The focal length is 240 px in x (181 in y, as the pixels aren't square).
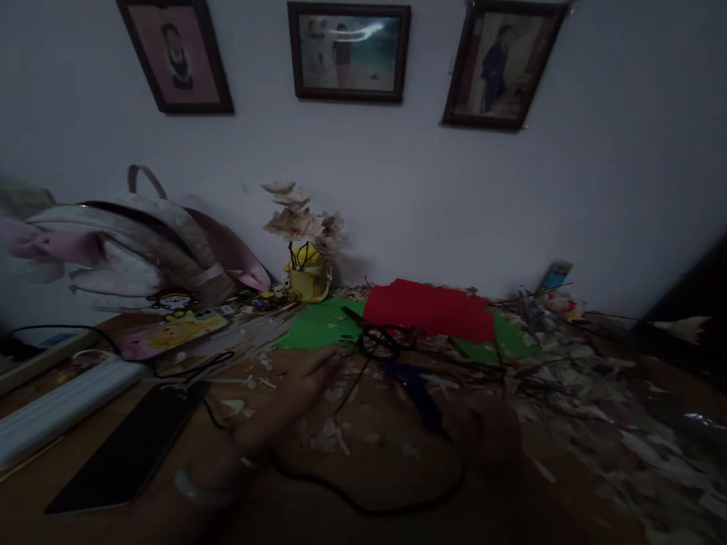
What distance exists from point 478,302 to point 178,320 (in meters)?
0.659

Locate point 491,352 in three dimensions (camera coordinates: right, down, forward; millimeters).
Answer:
(252, 209, 448)

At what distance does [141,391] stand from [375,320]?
39.4cm

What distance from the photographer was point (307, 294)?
0.598m

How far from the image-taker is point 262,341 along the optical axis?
0.484 m

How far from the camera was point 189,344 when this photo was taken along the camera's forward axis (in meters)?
0.466

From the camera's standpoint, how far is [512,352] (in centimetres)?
44.5

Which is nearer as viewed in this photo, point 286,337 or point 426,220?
point 286,337

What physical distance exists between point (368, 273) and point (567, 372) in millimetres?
507

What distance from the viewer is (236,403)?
0.356 meters

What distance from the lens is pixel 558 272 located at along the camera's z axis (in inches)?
22.07

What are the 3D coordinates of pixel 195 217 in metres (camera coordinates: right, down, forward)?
(-0.407, -0.181, 0.616)

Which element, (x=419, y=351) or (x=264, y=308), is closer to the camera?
(x=419, y=351)

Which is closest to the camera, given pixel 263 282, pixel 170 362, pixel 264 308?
pixel 170 362

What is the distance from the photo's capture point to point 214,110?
19.66 inches

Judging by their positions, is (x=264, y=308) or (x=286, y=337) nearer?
(x=286, y=337)

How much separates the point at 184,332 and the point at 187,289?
110 mm

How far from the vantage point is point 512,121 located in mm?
426

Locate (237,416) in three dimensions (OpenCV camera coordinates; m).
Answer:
(-0.168, 0.258, 0.338)

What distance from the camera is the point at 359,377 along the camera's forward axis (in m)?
0.400

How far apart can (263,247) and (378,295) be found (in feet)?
1.188

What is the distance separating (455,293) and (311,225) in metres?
0.421

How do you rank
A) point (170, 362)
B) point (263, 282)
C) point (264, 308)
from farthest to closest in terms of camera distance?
point (263, 282)
point (264, 308)
point (170, 362)
